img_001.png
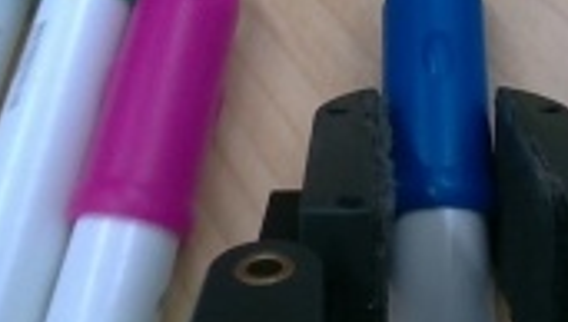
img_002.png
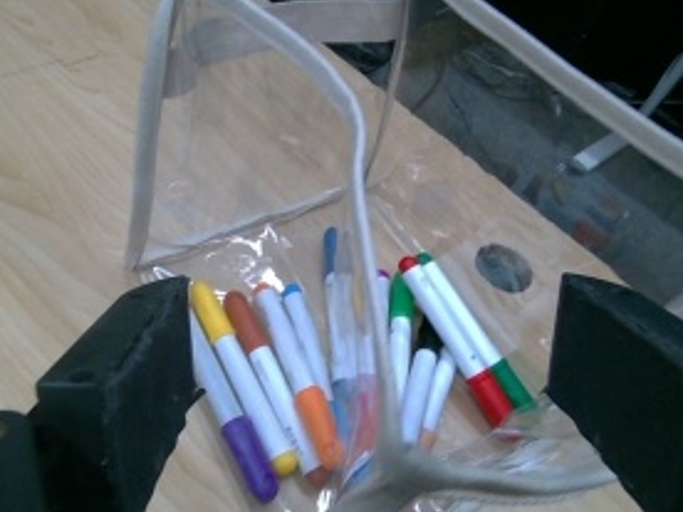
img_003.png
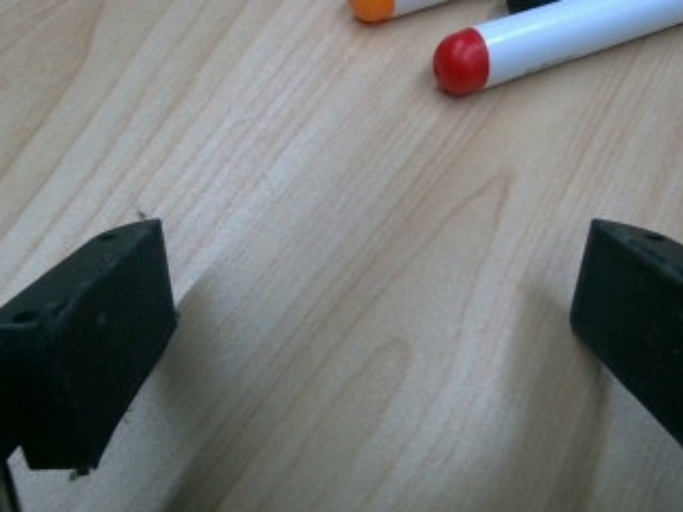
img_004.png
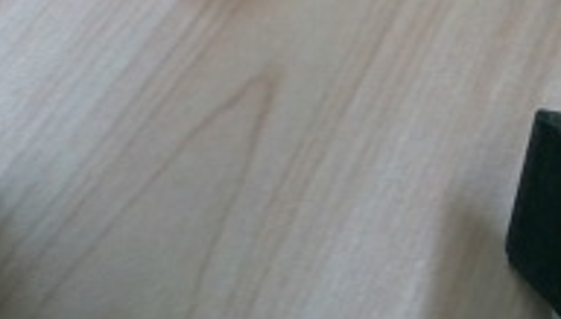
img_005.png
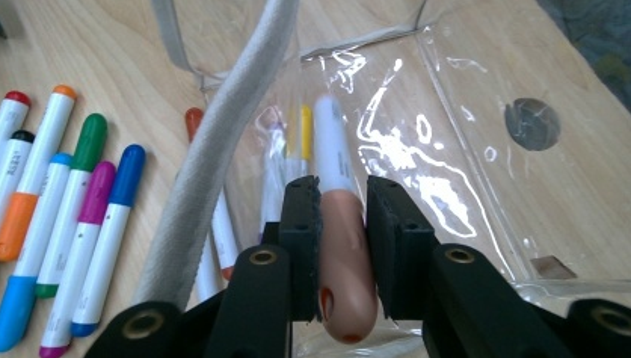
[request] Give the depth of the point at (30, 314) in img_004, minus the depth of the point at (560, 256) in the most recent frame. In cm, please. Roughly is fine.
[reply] -17
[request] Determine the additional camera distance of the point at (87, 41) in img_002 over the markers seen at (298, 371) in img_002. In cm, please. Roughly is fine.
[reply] 18
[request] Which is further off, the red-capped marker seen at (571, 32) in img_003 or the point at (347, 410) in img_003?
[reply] red-capped marker seen at (571, 32) in img_003
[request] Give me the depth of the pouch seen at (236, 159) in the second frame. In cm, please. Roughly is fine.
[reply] 45
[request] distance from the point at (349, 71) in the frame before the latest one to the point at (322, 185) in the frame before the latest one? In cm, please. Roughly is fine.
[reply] 2
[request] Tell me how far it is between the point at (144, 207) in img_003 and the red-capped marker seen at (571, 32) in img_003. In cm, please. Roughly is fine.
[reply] 11
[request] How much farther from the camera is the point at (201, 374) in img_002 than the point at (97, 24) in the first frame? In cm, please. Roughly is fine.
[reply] 20
